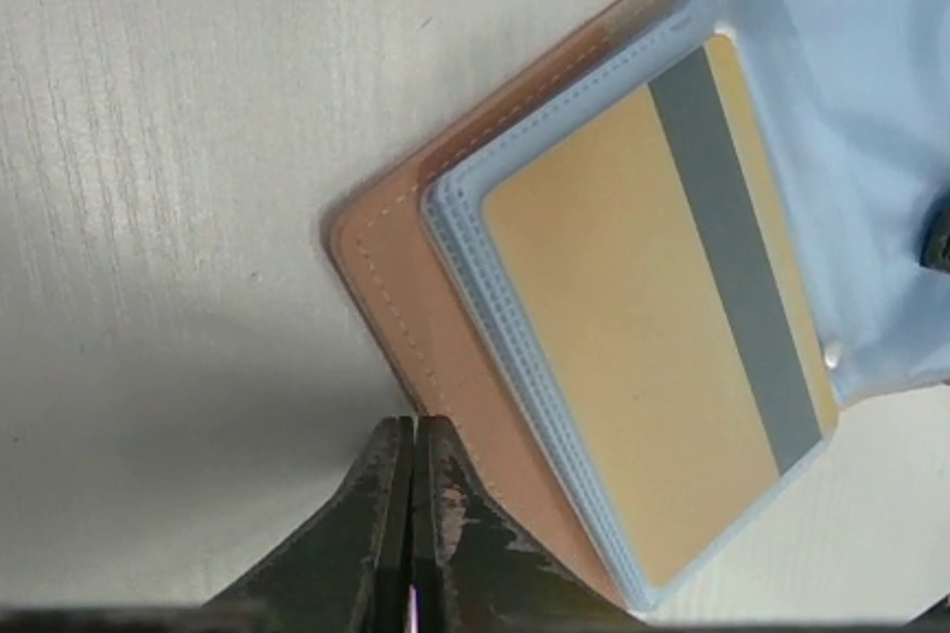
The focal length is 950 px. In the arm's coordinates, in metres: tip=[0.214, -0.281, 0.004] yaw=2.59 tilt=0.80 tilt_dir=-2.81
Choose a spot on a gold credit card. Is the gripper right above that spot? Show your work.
Gold credit card: at (638, 228)
Spot straight below the gripper: (393, 424)
Gap right in the image ≈ 0.040 m
Gap up in the image ≈ 0.030 m
Image right, in the arm's axes = (cos(yaw), sin(yaw)) = (cos(2.59), sin(2.59)) = (-0.852, 0.524)
Image up, in the arm's axes = (-sin(yaw), cos(yaw)) = (-0.524, -0.852)
Move = gap right * image right + gap up * image up = 0.040 * (-0.852, 0.524) + 0.030 * (-0.524, -0.852) = (-0.050, -0.005) m
New position = tip + move = (0.214, -0.281) + (-0.050, -0.005) = (0.164, -0.286) m
Distance to move = sqrt((-0.050)^2 + (-0.005)^2) = 0.050 m
Lined up (within 0.02 m)? 0.050 >= 0.02, so no
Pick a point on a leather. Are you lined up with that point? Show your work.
Leather: at (386, 259)
Spot straight below the gripper: (393, 424)
Gap right in the image ≈ -0.003 m
Gap up in the image ≈ 0.029 m
Image right, in the arm's axes = (cos(yaw), sin(yaw)) = (cos(2.59), sin(2.59)) = (-0.852, 0.524)
Image up, in the arm's axes = (-sin(yaw), cos(yaw)) = (-0.524, -0.852)
Move = gap right * image right + gap up * image up = -0.003 * (-0.852, 0.524) + 0.029 * (-0.524, -0.852) = (-0.013, -0.026) m
New position = tip + move = (0.214, -0.281) + (-0.013, -0.026) = (0.201, -0.307) m
Distance to move = sqrt((-0.013)^2 + (-0.026)^2) = 0.029 m
Lined up (within 0.02 m)? 0.029 >= 0.02, so no
